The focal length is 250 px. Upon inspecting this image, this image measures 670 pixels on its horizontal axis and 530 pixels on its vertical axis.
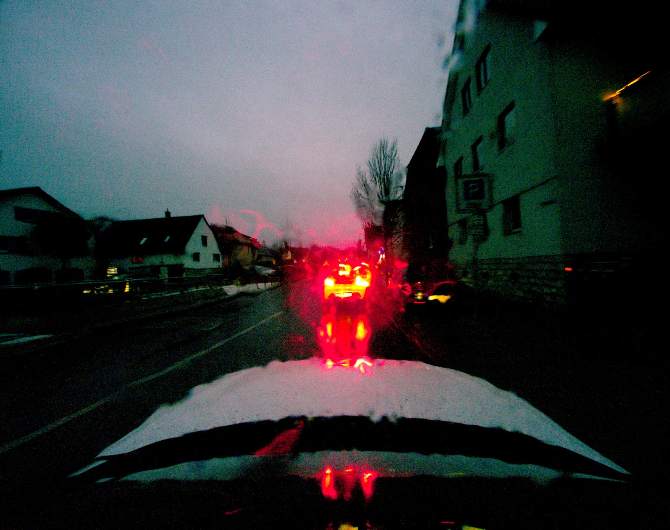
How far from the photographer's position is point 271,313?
842 cm

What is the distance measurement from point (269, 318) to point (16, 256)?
22778 millimetres

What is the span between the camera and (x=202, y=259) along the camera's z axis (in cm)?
3581

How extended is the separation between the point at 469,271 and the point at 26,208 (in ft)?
97.4

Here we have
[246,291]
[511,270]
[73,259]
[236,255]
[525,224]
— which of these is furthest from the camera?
[236,255]

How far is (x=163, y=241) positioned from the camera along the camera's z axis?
33.0 m

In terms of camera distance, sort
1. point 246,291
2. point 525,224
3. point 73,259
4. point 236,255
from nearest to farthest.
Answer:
point 525,224
point 246,291
point 73,259
point 236,255

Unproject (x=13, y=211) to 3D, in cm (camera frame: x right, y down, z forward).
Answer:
(-2264, -354, 1741)

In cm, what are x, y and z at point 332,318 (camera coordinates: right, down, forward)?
(-26, 205, 944)

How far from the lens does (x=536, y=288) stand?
719 centimetres

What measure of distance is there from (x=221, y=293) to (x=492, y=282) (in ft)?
39.8

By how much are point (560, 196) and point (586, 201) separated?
598 millimetres

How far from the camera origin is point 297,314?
8159 millimetres

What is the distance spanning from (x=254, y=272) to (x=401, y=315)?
1854 cm

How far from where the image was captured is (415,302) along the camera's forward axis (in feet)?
24.2

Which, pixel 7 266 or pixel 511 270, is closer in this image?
pixel 511 270

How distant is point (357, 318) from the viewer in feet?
30.8

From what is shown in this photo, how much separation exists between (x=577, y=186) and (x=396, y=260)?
2266cm

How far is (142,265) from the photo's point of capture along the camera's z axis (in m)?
32.7

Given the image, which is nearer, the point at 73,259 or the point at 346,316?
the point at 346,316

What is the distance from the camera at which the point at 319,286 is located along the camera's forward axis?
9565 mm

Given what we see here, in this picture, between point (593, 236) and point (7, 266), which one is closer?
point (593, 236)

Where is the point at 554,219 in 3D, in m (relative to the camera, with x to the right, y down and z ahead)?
(5.49, -1.10, 6.41)
